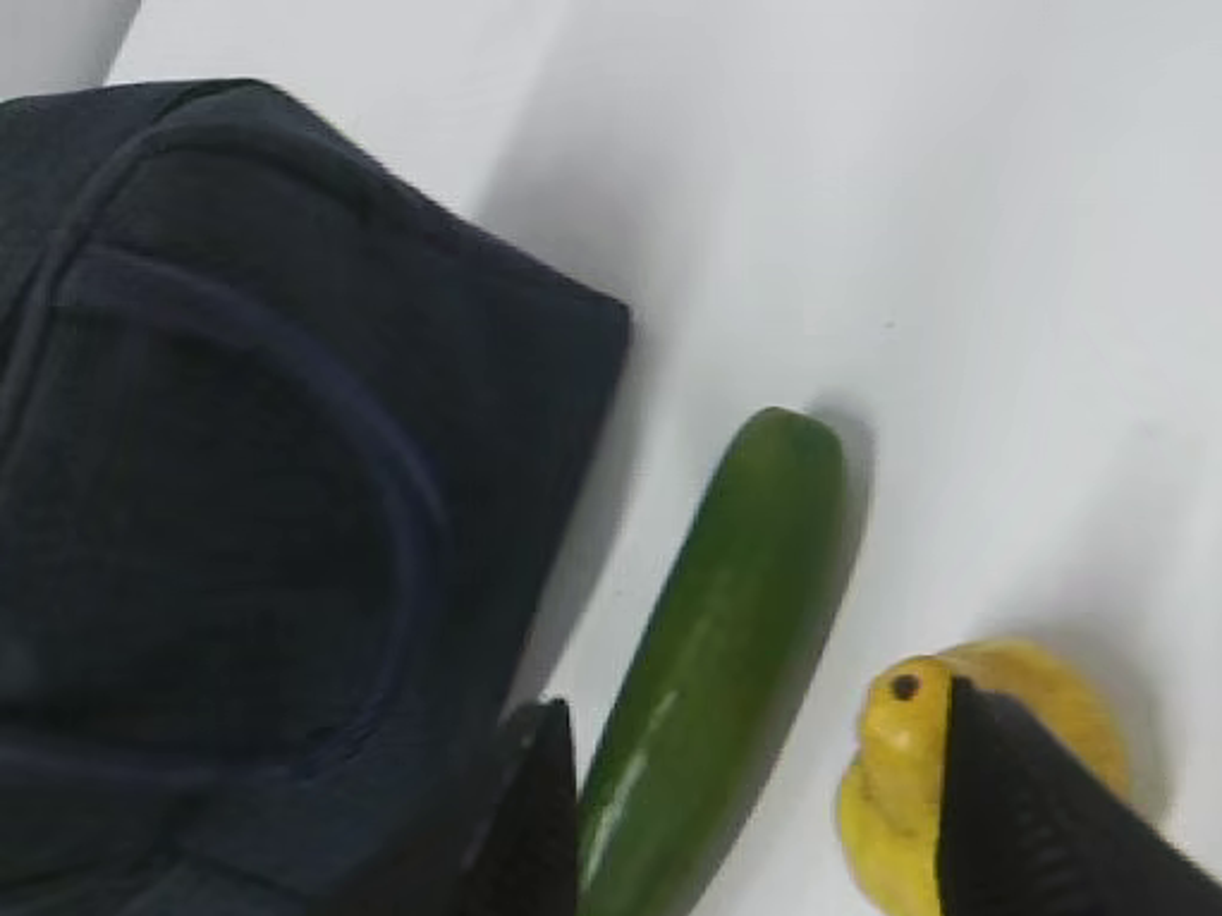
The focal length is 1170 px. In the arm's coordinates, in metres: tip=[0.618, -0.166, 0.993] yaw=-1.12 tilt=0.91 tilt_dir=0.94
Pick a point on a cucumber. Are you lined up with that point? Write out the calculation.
Cucumber: pixel (721, 682)
Spot straight below the gripper: (1176, 873)
Error right in the picture ≈ -0.112 m
Error up in the picture ≈ 0.054 m
Picture right, in the arm's axes = (cos(yaw), sin(yaw)) = (cos(-1.12), sin(-1.12)) = (0.436, -0.900)
Picture up, in the arm's axes = (-sin(yaw), cos(yaw)) = (0.900, 0.436)
Move = error right · picture right + error up · picture up = -0.112 · (0.436, -0.900) + 0.054 · (0.900, 0.436) = (0.000, 0.124) m
Goal = tip + move = (0.618, -0.166) + (0.000, 0.124) = (0.618, -0.042) m
Length of the move = √(0.000² + 0.124²) = 0.124 m
Lined up (within 0.02 m)? 0.124 ≥ 0.02, so no
